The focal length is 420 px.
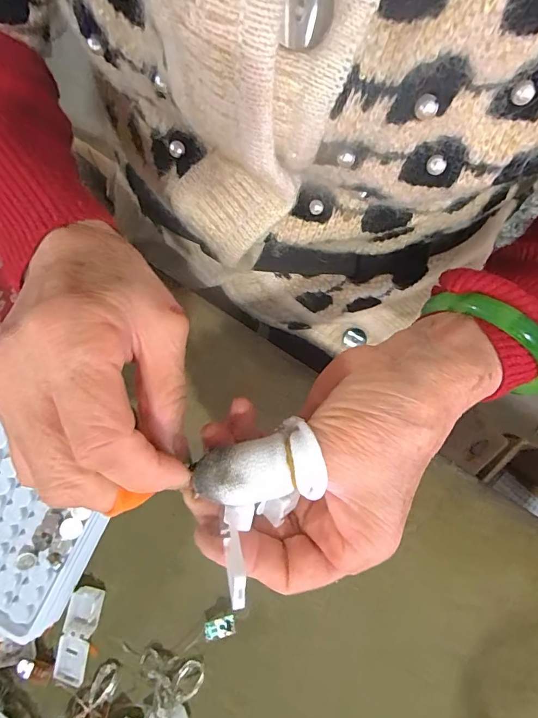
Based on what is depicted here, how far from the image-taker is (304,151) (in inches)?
6.76

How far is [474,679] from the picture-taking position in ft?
0.84

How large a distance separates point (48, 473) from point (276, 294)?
216 mm

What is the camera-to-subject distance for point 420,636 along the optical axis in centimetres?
26.1

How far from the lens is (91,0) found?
16.5cm

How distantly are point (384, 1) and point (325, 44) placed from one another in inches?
0.83

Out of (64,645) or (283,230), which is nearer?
(283,230)

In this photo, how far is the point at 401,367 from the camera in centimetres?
17.7

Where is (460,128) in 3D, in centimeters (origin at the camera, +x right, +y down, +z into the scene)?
(7.4, -8.9, 16.2)

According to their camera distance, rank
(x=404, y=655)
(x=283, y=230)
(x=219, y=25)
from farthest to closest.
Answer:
(x=404, y=655), (x=283, y=230), (x=219, y=25)

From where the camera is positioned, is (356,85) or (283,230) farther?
(283,230)

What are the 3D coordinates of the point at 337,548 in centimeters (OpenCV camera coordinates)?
(2.7, 7.6, 16.9)

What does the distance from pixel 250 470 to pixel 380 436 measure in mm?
51

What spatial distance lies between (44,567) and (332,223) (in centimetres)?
26.2

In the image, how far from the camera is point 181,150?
22.0cm

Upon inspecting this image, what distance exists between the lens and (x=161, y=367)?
170 millimetres

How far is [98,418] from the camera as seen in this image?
5.25 inches

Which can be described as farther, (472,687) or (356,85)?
(472,687)

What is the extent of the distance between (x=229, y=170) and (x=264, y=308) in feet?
0.43

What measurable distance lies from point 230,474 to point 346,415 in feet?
0.17

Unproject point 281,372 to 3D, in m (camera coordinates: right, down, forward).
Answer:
(0.008, 0.010, 0.292)

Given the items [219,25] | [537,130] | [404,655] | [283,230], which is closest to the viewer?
[219,25]

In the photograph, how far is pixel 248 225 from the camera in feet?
0.72
